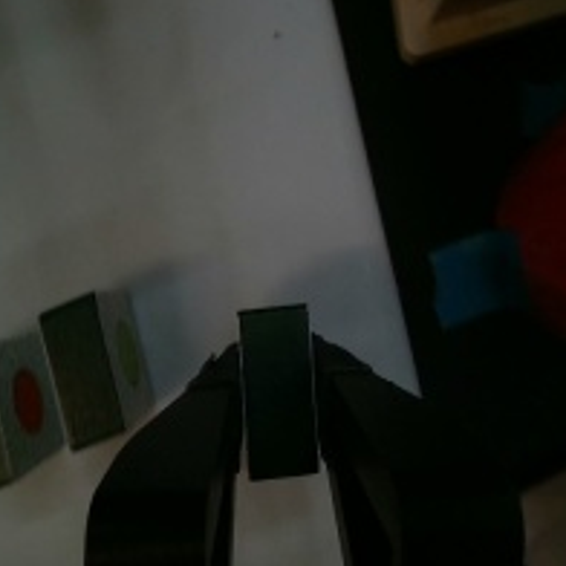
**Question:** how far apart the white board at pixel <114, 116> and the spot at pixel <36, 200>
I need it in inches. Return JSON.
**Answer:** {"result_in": 1.6}

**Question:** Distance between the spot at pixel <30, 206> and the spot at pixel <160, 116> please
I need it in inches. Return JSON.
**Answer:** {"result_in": 2.4}

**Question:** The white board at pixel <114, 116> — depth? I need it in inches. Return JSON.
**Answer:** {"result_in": 7.2}

